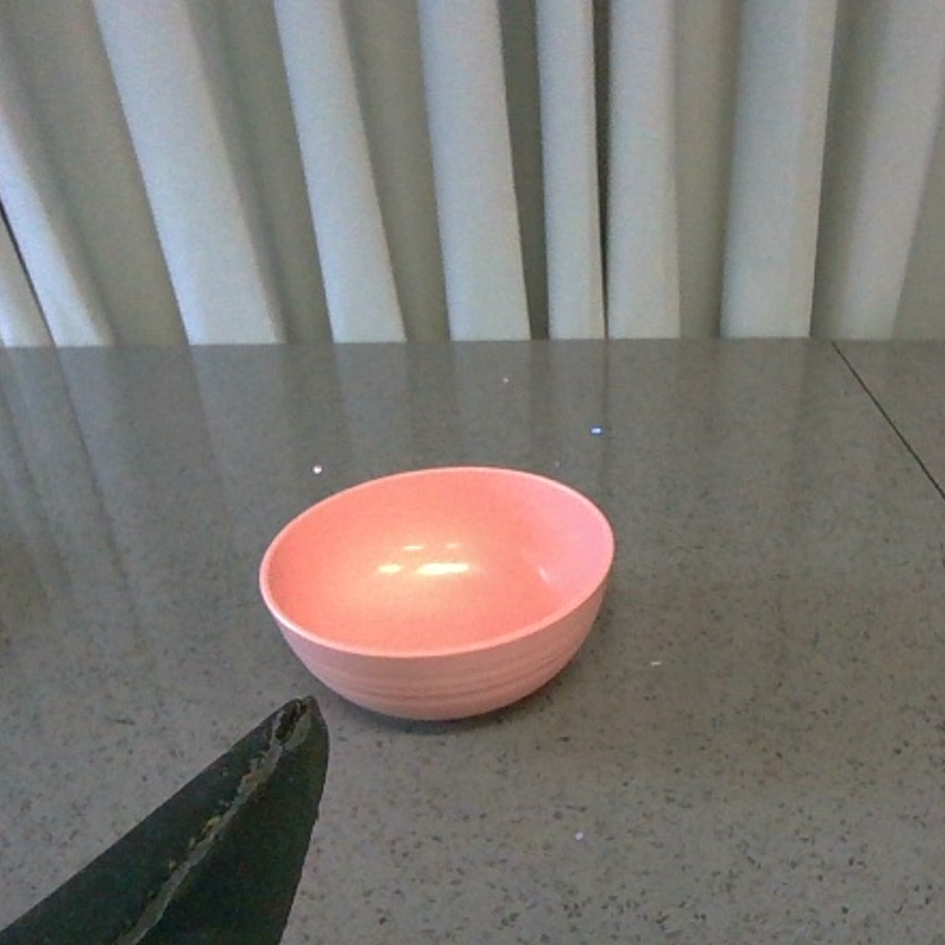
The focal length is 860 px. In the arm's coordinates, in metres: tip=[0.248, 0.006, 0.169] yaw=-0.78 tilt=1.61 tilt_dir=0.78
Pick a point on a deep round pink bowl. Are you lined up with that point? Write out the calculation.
Deep round pink bowl: at (436, 583)
Going straight down, the gripper lands: below the picture
Error right in the picture ~ -0.076 m
Error up in the picture ~ 0.253 m
Picture right, in the arm's axes = (cos(yaw), sin(yaw)) = (cos(-0.78), sin(-0.78)) = (0.711, -0.703)
Picture up, in the arm's axes = (-sin(yaw), cos(yaw)) = (0.703, 0.711)
Move = error right * picture right + error up * picture up = -0.076 * (0.711, -0.703) + 0.253 * (0.703, 0.711) = (0.124, 0.233) m
Goal = tip + move = (0.248, 0.006) + (0.124, 0.233) = (0.372, 0.239) m
Distance to move = sqrt(0.124**2 + 0.233**2) = 0.264 m
Lined up (within 0.02 m)? 0.264 >= 0.02, so no
